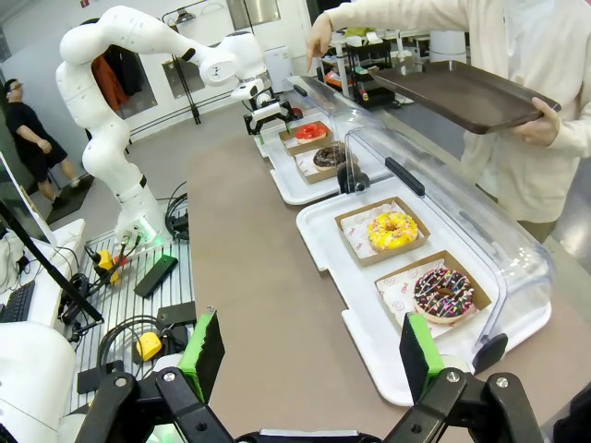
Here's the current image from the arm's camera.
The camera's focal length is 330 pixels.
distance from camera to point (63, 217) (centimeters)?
About 298.7 centimeters.
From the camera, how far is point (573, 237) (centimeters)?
About 147.8 centimeters.
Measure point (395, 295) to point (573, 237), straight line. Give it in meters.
About 1.772 meters.
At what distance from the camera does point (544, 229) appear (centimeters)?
About 63.6 centimeters.
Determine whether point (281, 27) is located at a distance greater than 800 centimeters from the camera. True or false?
False.
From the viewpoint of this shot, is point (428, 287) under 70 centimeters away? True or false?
True.
